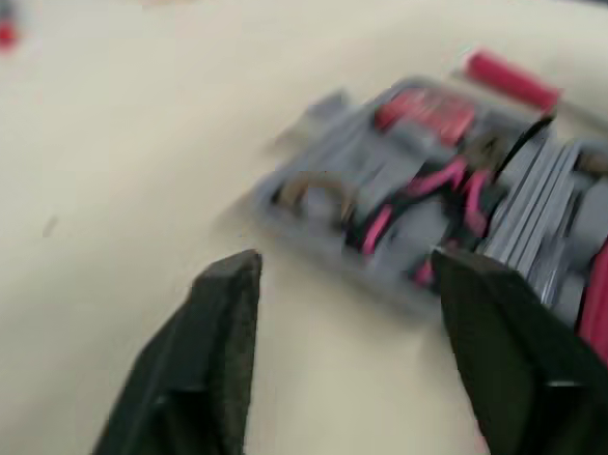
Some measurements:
Query: depth from camera for the spot at (519,206)
Result: 0.21 meters.
Query: depth from camera for the spot at (553,188)
Result: 0.22 meters.
Query: depth from camera for the spot at (542,208)
Result: 0.21 meters.
Query: depth from camera for the spot at (436,143)
Result: 0.26 meters.
Query: depth from camera for the spot at (328,312)
Result: 0.18 meters.
Query: depth from camera for the spot at (379,191)
Result: 0.22 meters.
Query: Depth estimate for the spot at (429,114), please.
Result: 0.27 meters.
